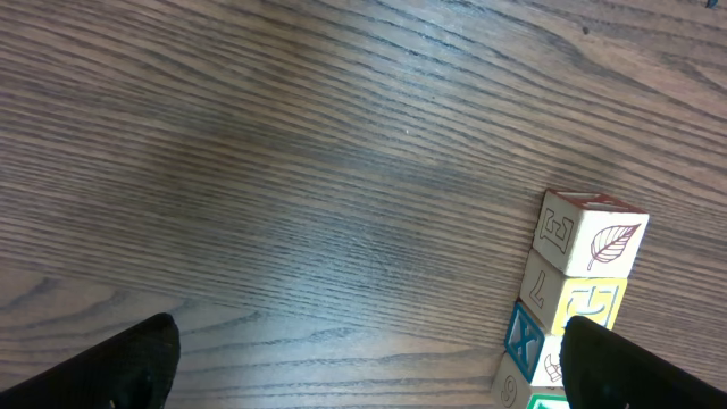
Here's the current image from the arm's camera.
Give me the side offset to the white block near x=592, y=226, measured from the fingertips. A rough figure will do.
Right: 0.09m.
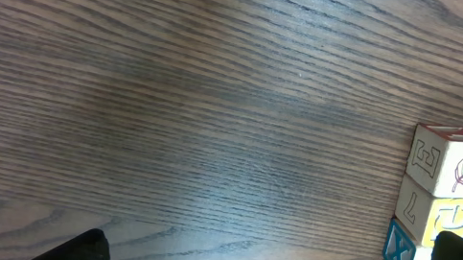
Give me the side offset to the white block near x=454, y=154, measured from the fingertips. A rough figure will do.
Right: 0.09m.
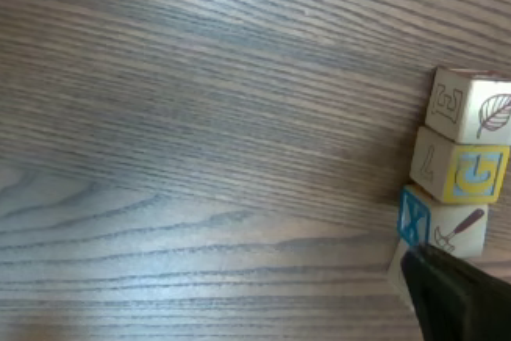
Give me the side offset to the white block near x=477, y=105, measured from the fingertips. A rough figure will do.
Right: 0.13m.
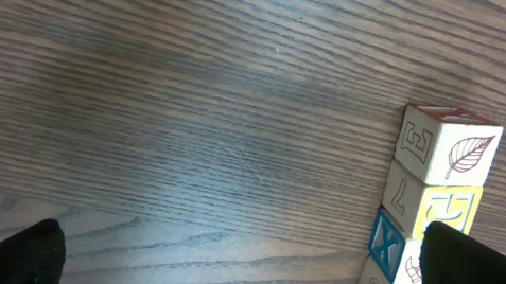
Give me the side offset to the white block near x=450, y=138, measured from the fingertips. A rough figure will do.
Right: 0.09m.
